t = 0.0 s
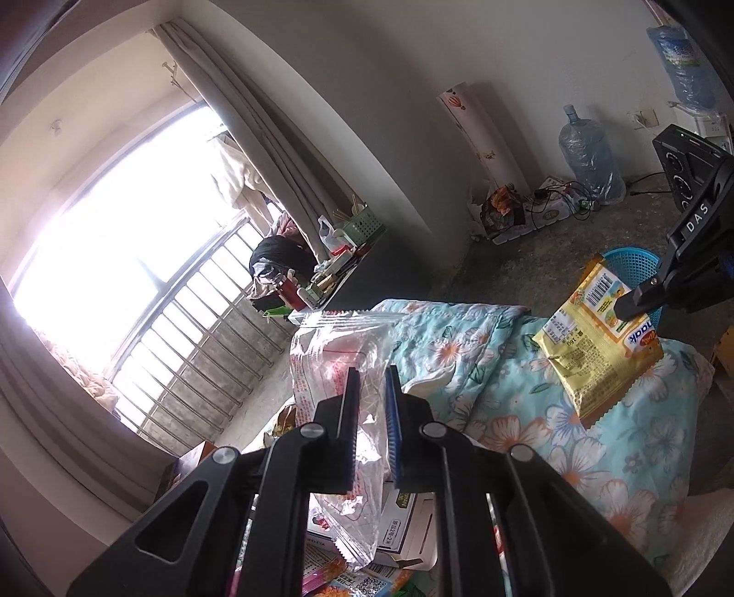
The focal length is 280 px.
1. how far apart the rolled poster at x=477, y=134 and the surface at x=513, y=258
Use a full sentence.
The rolled poster at x=477, y=134 and the surface at x=513, y=258 sit about 63.7 centimetres from each other.
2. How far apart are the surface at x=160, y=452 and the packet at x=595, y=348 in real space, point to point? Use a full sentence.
The segment joining the surface at x=160, y=452 and the packet at x=595, y=348 has a length of 149.7 centimetres.
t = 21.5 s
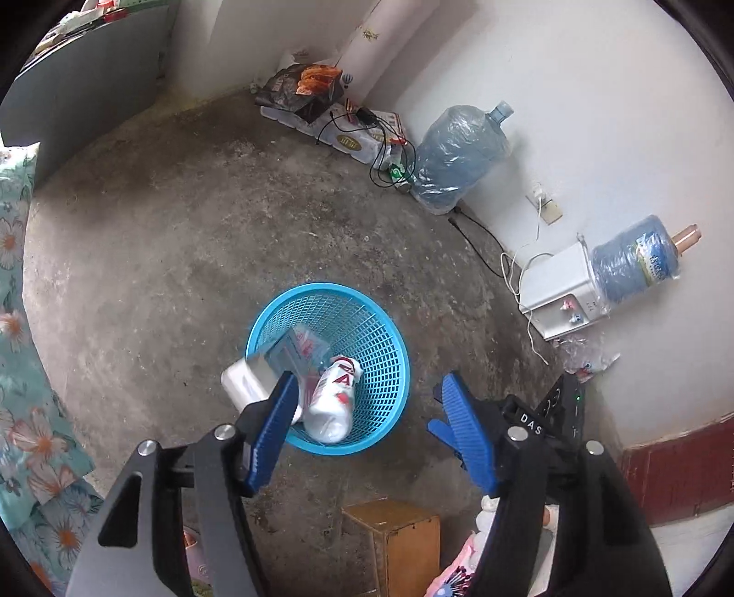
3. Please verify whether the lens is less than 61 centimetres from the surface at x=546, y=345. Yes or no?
no
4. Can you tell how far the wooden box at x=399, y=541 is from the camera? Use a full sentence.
The depth of the wooden box at x=399, y=541 is 35.5 centimetres.
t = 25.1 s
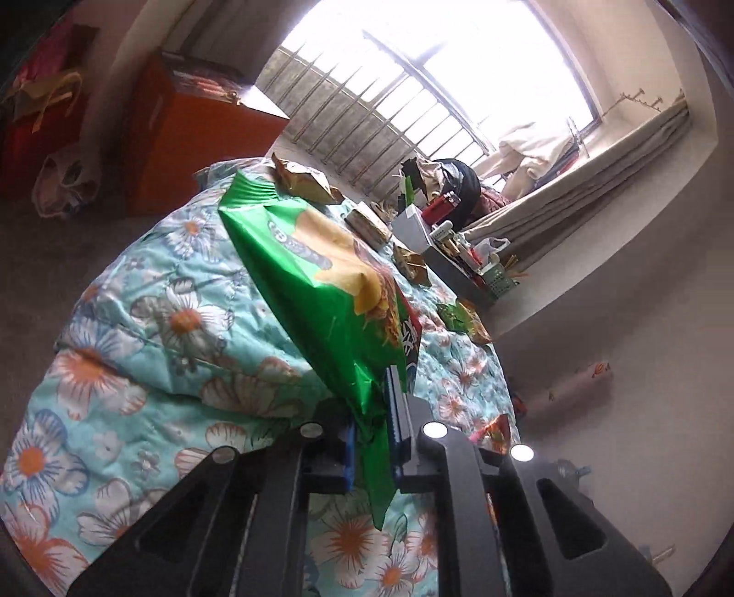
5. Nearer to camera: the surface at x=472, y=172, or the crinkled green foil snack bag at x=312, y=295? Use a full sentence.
Comparing the surface at x=472, y=172 and the crinkled green foil snack bag at x=312, y=295, the smaller distance from the camera belongs to the crinkled green foil snack bag at x=312, y=295.
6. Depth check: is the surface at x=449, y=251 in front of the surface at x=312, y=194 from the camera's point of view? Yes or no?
no
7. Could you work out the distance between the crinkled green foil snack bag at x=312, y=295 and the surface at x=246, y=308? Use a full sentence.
In the real scene, the crinkled green foil snack bag at x=312, y=295 and the surface at x=246, y=308 are separated by 13.7 centimetres, point to point.
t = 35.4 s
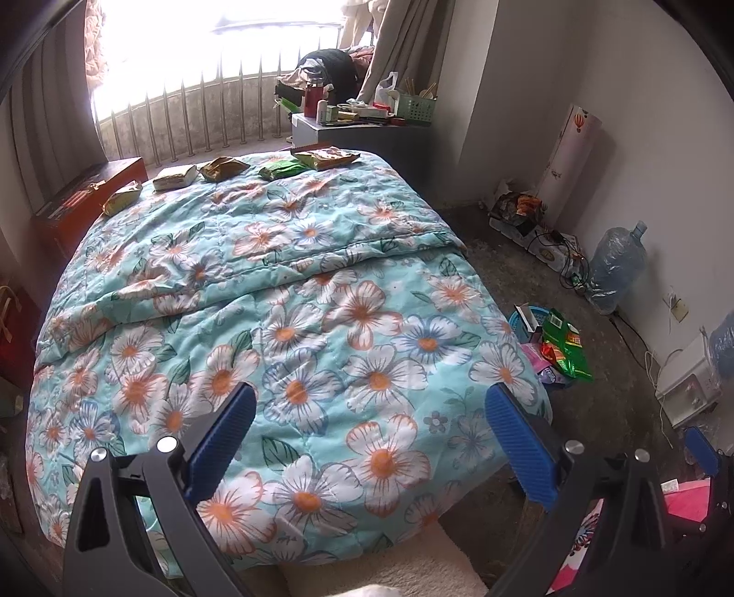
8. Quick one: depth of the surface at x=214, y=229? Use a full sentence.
The z-distance from the camera to the surface at x=214, y=229 is 30.6 centimetres.
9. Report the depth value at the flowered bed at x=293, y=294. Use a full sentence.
Looking through the camera, the flowered bed at x=293, y=294 is about 26.7 centimetres away.
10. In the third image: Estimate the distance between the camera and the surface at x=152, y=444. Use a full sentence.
The depth of the surface at x=152, y=444 is 11.4 centimetres.
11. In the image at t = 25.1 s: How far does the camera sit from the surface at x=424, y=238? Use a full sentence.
The distance between the lens and the surface at x=424, y=238 is 108.7 centimetres.
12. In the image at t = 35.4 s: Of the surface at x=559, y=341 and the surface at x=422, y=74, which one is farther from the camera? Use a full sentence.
Comparing the surface at x=422, y=74 with the surface at x=559, y=341, the object at greater depth is the surface at x=422, y=74.
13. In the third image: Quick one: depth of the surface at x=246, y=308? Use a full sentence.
The range from the camera to the surface at x=246, y=308 is 19.8 centimetres.
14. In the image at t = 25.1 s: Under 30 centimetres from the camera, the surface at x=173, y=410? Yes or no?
yes
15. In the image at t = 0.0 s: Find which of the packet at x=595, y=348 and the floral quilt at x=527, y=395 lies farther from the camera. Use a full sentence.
Of the packet at x=595, y=348 and the floral quilt at x=527, y=395, the one with the larger depth is the floral quilt.
